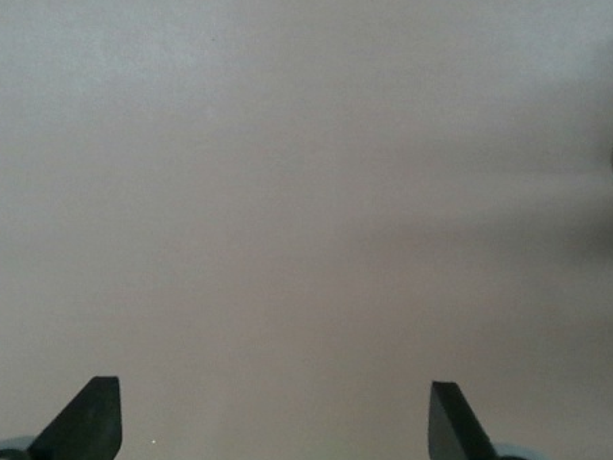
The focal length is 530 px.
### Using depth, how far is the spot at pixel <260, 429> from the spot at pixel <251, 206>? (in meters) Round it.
0.30

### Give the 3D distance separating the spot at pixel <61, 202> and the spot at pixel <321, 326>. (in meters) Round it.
0.34

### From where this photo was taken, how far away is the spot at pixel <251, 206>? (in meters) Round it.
0.61

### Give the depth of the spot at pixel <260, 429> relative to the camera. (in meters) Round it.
0.69

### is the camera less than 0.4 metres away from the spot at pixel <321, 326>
nope

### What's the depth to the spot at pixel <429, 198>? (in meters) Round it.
0.61

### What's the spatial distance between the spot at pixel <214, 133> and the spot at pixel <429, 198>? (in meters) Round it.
0.26

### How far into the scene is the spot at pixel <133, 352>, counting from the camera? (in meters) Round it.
0.66

